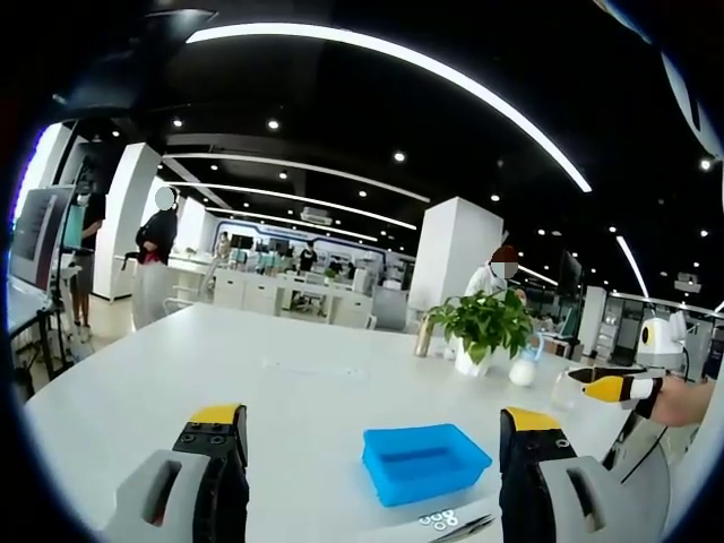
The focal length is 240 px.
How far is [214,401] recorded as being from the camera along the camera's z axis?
1.118ft

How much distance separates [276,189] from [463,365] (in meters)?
4.795

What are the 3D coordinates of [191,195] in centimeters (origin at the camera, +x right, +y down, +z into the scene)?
(-435.3, -233.9, 398.5)

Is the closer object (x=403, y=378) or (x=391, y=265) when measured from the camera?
(x=403, y=378)

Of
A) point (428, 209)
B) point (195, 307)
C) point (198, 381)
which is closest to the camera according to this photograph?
point (198, 381)

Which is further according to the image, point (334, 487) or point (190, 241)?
point (190, 241)

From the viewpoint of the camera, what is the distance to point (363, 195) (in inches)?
161.67

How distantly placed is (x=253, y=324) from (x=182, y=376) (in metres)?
0.528

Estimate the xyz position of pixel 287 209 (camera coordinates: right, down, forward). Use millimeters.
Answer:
(-2031, -1933, 4939)

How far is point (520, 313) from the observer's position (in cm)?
71.3

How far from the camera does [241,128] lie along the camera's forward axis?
2.164 meters

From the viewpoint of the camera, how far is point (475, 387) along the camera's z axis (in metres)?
0.683

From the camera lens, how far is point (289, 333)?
2.921ft

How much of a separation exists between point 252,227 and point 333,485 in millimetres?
5735

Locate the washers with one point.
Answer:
(439, 519)

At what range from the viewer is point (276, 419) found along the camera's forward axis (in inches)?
14.18

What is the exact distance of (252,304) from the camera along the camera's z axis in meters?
2.394

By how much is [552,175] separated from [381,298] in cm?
251.9
